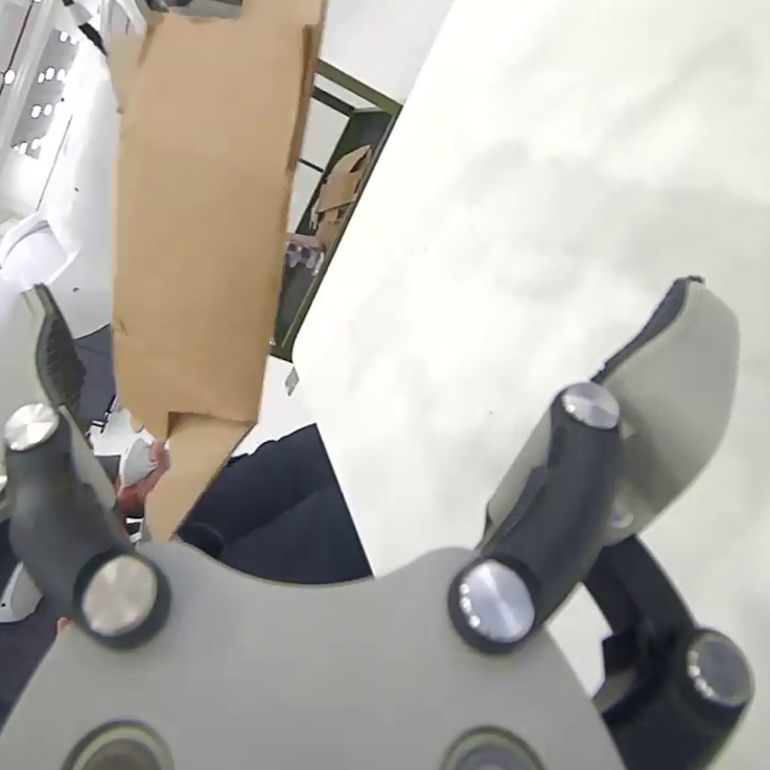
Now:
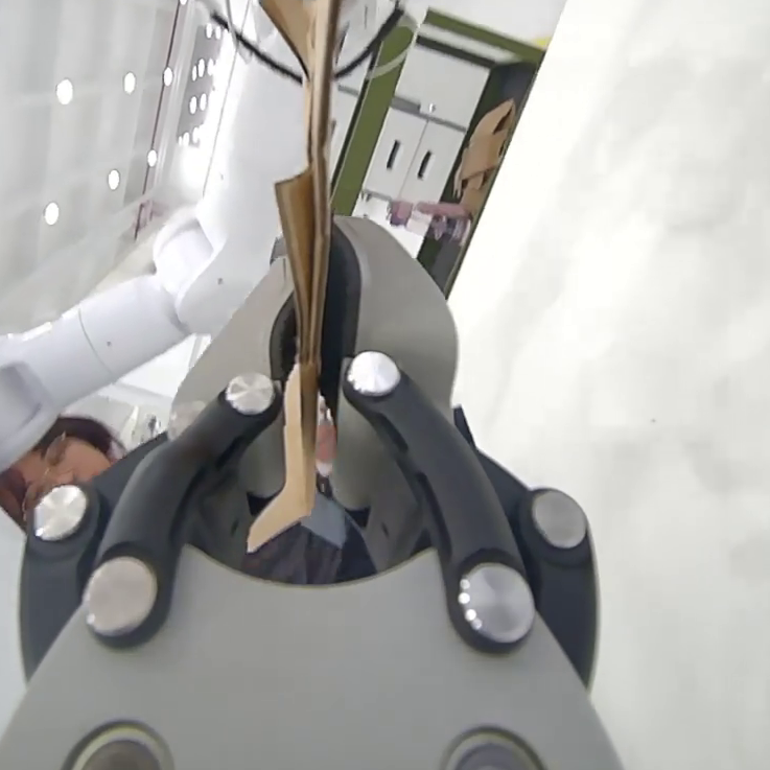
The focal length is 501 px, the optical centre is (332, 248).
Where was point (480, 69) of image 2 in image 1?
[340, 114]
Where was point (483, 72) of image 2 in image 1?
[342, 118]
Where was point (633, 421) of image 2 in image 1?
[470, 417]
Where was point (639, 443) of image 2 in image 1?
[475, 435]
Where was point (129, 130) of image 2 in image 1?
out of view
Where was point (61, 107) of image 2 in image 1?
out of view
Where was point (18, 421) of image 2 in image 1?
out of view
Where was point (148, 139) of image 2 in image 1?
out of view
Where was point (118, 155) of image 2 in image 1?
out of view
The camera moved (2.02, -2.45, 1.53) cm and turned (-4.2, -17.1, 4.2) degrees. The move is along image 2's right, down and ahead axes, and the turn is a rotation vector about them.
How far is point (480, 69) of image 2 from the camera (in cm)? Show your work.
Same point in image 1: (340, 114)
Lens distortion: small
With the camera's turn undone = (340, 114) rotated by (4.2, 17.1, -4.2) degrees = (485, 60)
Parallax in y = 60 − 69 = -9 px, too small to triangulate
Depth ≈ 112.7 cm
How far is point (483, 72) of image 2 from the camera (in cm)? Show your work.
Same point in image 1: (342, 118)
Lens distortion: small
With the camera's turn undone = (342, 118) rotated by (4.2, 17.1, -4.2) degrees = (487, 64)
Parallax in y = 64 − 72 = -8 px, too small to triangulate
Depth ≈ 113.1 cm
